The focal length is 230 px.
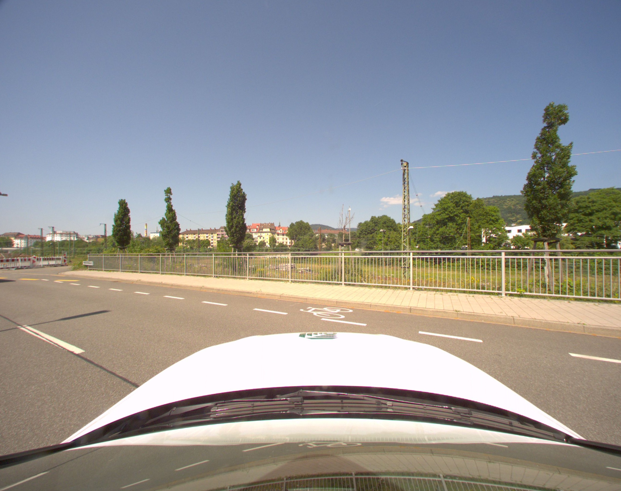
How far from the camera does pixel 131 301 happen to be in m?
7.33

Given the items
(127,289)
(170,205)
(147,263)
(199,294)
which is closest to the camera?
(199,294)

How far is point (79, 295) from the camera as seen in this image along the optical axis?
868 cm

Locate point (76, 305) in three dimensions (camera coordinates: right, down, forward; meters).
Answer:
(-7.07, 1.80, 6.88)

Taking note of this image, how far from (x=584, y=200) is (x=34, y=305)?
9411 cm

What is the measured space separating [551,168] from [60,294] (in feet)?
58.4

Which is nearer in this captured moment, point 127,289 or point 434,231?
point 127,289

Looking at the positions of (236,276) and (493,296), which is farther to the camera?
(236,276)

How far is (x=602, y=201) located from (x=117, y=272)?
94.9m

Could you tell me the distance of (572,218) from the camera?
200ft

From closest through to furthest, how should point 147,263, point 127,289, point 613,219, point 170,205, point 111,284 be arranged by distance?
point 127,289
point 111,284
point 147,263
point 170,205
point 613,219

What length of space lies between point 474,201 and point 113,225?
294ft

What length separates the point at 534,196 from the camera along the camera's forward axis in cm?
755

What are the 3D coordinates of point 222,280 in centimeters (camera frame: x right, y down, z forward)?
(-445, 174, 1118)

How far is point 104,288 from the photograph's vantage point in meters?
10.3

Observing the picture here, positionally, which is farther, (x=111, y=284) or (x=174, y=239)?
(x=174, y=239)

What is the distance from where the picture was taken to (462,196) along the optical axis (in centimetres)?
7613

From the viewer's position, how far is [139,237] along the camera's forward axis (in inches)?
1253

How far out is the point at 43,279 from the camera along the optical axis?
13.6m

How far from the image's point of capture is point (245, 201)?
47.1 feet

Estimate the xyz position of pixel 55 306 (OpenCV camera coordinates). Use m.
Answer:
(-7.63, 1.83, 6.84)

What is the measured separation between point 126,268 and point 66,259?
22.5 meters

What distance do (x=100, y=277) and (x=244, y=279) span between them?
353 inches
